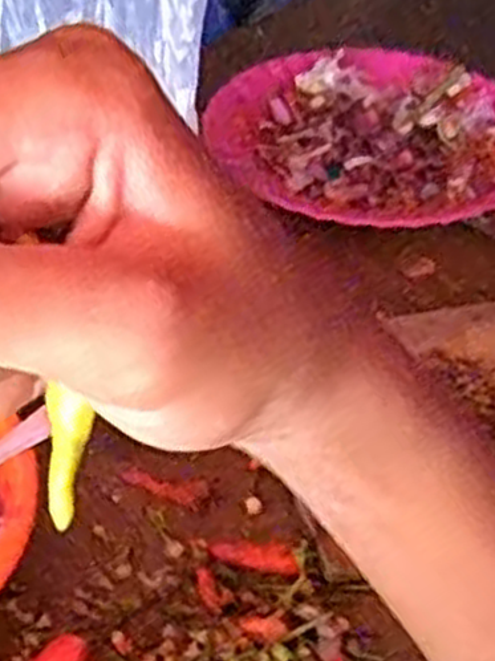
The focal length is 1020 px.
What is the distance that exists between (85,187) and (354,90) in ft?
2.011

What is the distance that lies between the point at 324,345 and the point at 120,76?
0.065 m

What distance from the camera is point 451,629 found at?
27.2cm

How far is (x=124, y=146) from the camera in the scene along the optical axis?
18.0cm

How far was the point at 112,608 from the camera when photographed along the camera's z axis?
0.443 metres

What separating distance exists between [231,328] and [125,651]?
0.285 meters

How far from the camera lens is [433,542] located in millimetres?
248

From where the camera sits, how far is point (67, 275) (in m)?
0.164

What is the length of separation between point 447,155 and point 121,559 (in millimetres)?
396

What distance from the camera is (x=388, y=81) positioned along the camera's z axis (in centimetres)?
78.2

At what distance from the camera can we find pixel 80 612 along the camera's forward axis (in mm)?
440

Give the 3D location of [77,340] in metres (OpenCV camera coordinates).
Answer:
(-0.028, 0.002, 0.166)

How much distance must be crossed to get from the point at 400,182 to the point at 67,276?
55.4cm

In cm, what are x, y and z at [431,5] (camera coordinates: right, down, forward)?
(17.8, -31.7, 108.7)

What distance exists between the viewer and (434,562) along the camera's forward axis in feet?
0.831

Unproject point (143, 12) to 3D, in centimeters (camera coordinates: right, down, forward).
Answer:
(-5.1, -15.1, 50.8)

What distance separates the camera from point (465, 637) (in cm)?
27.2
